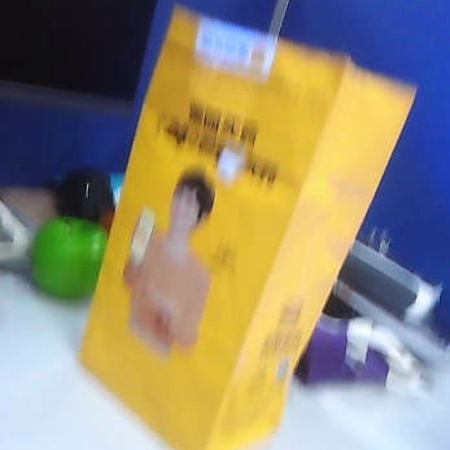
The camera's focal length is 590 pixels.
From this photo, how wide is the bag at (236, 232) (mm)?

168 mm or so.

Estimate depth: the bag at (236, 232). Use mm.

Its depth is about 374 mm.

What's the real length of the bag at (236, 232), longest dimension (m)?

It measures roughly 0.281 m.

